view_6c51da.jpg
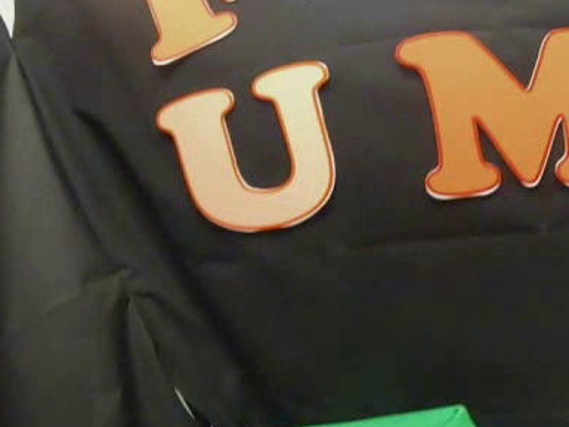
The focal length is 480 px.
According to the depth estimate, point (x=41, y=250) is 88 cm from the camera.
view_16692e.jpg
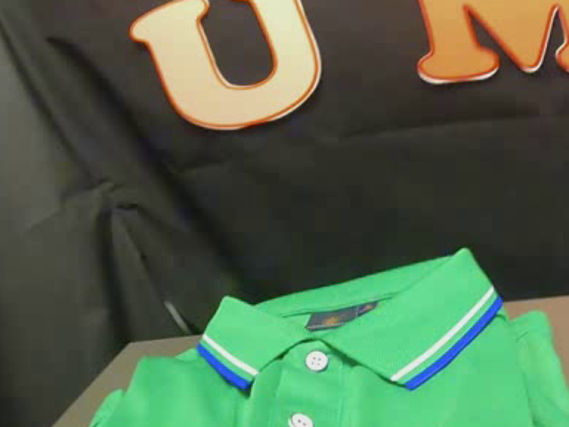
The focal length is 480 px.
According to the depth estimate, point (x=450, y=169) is 77 cm from the camera.
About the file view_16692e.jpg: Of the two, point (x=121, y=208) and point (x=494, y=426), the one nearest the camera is point (x=494, y=426).
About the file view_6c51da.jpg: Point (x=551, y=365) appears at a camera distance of 75 cm.
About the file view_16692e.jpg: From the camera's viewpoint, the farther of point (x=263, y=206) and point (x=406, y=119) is point (x=263, y=206).
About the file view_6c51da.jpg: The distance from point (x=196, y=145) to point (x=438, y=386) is 70 cm.
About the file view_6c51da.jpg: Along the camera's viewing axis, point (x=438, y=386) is 83 cm out.
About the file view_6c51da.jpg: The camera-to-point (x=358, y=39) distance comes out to 80 cm.
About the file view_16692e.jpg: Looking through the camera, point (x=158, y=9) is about 82 cm away.
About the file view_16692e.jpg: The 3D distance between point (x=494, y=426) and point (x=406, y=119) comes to 68 cm.
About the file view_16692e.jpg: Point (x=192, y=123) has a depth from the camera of 89 cm.
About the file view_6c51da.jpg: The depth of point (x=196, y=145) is 92 cm.
